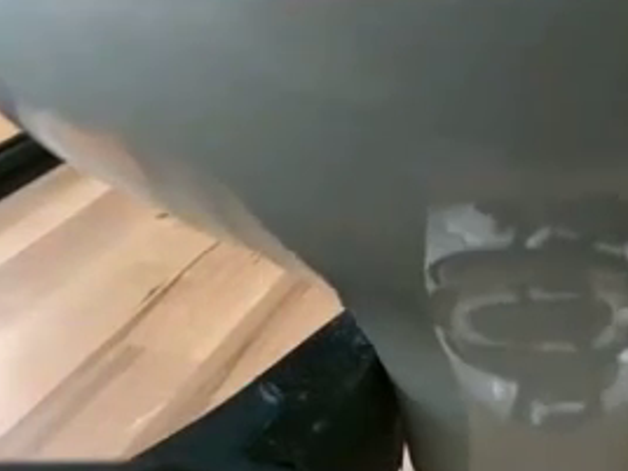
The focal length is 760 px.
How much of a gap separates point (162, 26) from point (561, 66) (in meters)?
0.024

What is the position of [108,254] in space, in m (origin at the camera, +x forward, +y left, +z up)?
(0.360, 0.090, -0.008)

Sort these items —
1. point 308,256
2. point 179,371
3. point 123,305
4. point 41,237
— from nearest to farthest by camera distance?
point 308,256 → point 179,371 → point 123,305 → point 41,237

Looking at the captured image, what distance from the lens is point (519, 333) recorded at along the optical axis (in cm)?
6.3

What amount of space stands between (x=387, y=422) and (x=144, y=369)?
0.203m

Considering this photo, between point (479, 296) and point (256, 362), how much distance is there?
22.0 cm

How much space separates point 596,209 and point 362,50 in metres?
0.020

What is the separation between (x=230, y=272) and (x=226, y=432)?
0.868ft

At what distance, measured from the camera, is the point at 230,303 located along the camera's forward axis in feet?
1.018

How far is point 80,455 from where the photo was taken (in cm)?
24.8

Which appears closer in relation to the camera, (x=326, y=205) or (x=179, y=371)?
(x=326, y=205)

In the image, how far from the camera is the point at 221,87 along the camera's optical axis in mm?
49

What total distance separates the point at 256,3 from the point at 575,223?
0.086 ft

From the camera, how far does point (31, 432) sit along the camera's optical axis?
0.861ft

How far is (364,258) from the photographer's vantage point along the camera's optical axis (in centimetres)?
6.1

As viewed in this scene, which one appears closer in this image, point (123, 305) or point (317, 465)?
point (317, 465)

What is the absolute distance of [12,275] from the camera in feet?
1.165

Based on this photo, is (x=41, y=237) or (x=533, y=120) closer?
(x=533, y=120)

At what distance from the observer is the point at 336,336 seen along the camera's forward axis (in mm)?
88

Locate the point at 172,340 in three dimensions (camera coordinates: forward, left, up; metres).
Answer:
(0.294, 0.050, -0.038)

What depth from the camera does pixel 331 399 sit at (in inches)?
2.80

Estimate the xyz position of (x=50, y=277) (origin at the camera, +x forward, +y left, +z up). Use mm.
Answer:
(348, 111, -17)

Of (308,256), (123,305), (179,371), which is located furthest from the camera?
(123,305)
